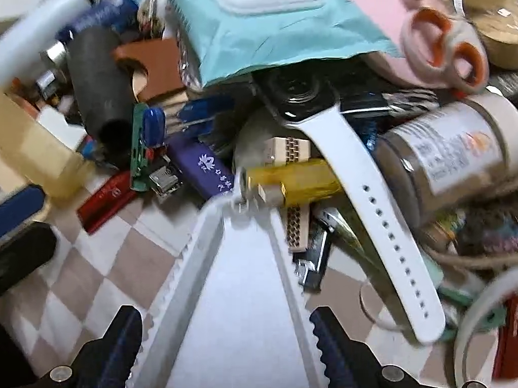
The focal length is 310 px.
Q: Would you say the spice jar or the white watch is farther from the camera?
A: the white watch
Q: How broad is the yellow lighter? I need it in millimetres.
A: ~21 mm
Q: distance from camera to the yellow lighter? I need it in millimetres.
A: ~145 mm
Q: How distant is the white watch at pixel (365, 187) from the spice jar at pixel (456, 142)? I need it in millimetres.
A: ~52 mm
